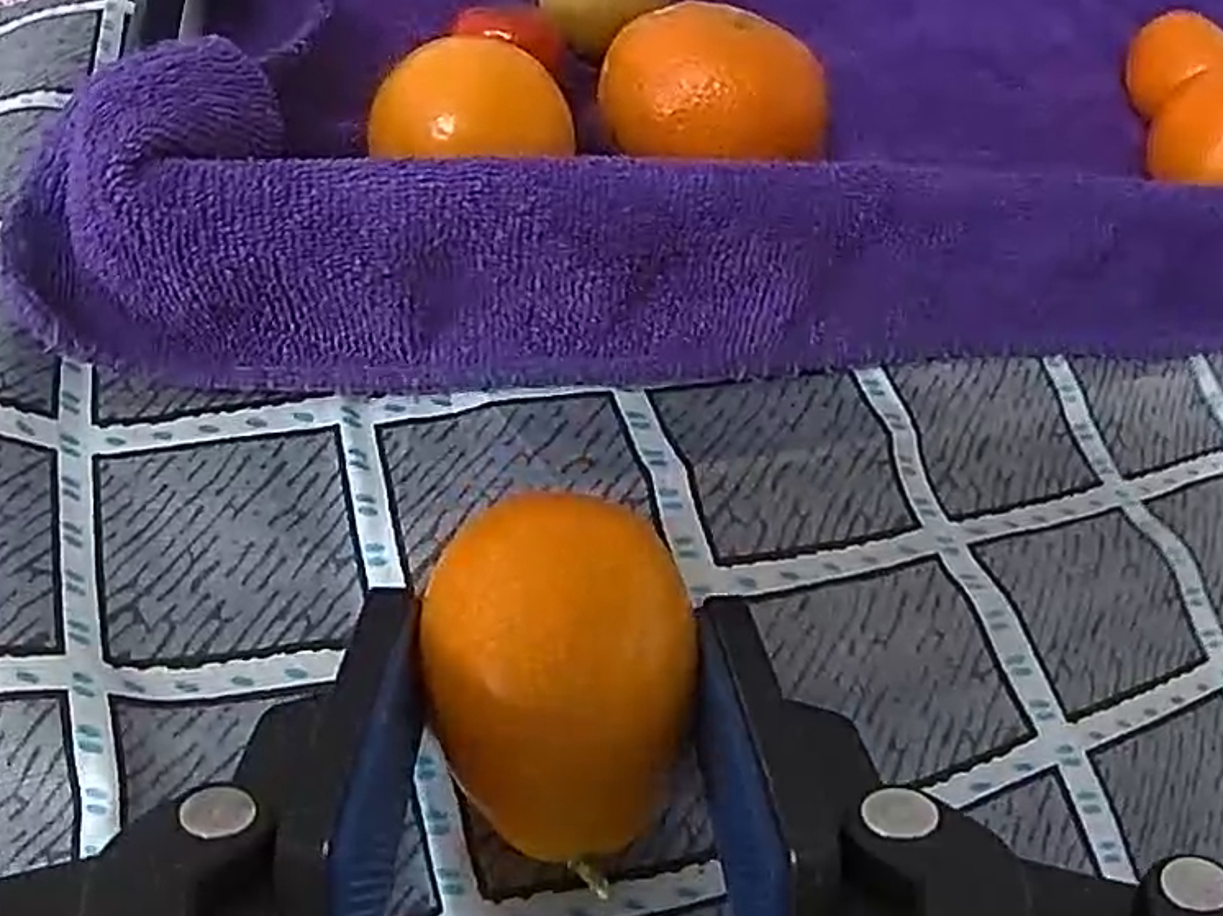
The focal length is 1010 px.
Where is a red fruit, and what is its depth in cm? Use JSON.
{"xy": [531, 17], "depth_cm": 17.7}
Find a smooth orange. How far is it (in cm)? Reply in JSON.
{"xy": [458, 90], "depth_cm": 14.8}
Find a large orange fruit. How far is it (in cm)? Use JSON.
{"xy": [558, 652], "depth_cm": 9.8}
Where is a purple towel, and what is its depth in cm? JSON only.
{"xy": [204, 225], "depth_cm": 12.3}
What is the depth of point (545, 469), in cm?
14.1
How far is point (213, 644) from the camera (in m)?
0.118
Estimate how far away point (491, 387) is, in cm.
15.0
